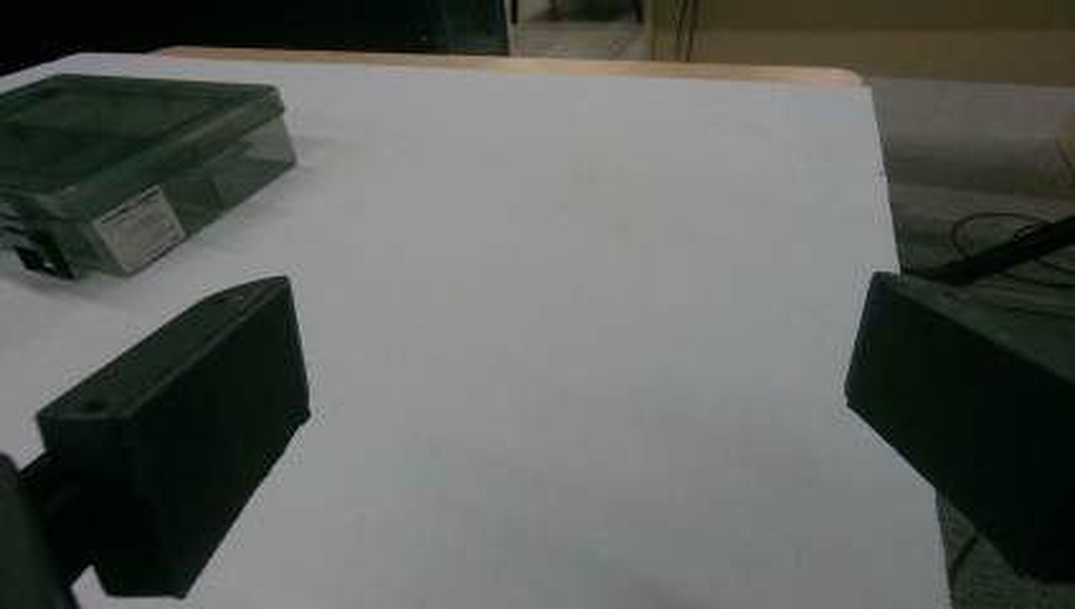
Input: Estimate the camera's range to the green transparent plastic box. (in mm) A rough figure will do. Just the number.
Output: 240
